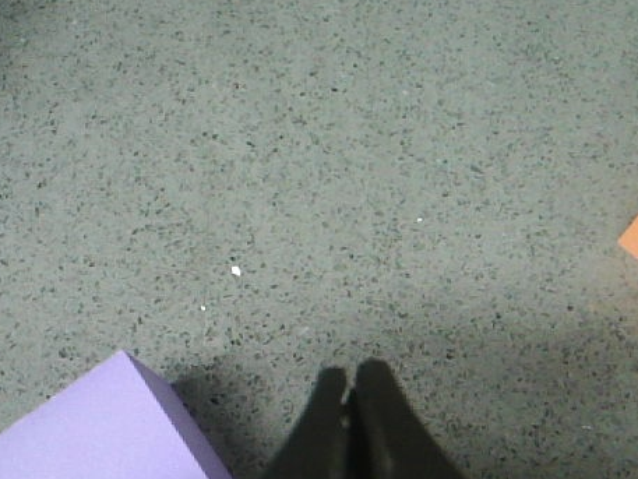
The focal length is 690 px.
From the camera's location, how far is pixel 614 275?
11.45 inches

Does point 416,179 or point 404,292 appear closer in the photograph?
point 404,292

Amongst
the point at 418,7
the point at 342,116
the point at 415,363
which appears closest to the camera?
the point at 415,363

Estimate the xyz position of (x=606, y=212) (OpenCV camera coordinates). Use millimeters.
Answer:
(128, -12, 302)

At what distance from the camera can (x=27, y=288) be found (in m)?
0.302

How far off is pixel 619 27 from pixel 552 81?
0.161 ft

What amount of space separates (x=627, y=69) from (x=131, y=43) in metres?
0.245

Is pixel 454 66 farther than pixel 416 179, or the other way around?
pixel 454 66

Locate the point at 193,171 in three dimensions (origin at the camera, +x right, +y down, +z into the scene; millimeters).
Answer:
(-58, -32, 320)

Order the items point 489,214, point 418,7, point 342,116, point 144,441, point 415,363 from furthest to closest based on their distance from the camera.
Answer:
point 418,7 → point 342,116 → point 489,214 → point 415,363 → point 144,441

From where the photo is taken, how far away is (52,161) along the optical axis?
32.6cm

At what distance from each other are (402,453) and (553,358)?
21.3 centimetres

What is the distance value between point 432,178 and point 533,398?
0.347ft

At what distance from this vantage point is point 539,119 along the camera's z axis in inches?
12.68

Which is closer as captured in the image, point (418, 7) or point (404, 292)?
point (404, 292)

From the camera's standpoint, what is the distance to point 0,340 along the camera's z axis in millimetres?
294

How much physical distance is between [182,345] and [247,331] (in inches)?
1.08

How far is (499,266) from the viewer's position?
29.5 cm

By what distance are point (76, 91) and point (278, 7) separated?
4.27 inches

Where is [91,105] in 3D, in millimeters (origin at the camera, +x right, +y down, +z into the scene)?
(-109, -64, 337)

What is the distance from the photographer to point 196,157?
32.3 cm

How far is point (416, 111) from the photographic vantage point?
32.7cm

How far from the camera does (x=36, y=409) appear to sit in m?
0.222
